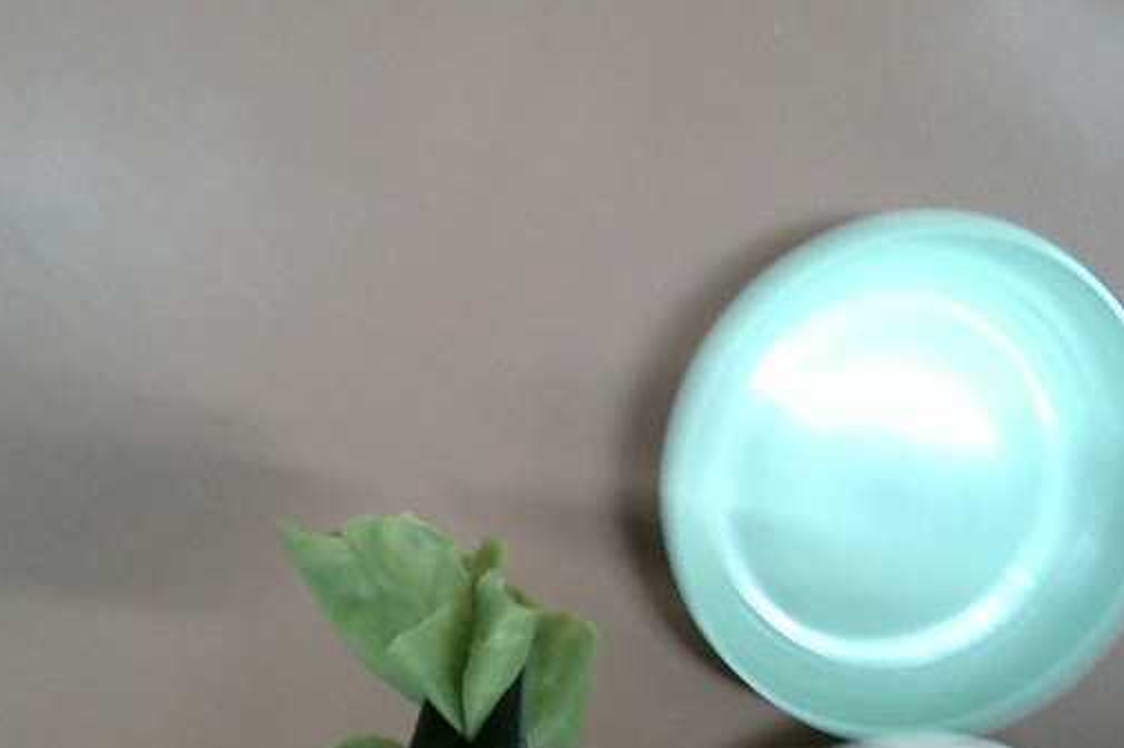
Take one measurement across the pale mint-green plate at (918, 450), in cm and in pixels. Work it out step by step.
Physical size ≈ 19.9 cm
Edges: (918, 212), (918, 729)
Apparent size = 729 − 212 = 517 px
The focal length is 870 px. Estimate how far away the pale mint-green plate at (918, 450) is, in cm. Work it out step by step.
Depth = focal length × physical size ÷ apparent size = 870 × 19.9 ÷ 517 = 33.5 cm
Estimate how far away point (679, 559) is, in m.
0.317
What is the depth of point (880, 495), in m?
0.340
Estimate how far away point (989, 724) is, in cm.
35.9
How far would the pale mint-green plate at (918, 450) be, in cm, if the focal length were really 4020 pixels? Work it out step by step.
Depth = focal length × physical size ÷ apparent size = 4020 × 19.9 ÷ 517 = 154.7 cm
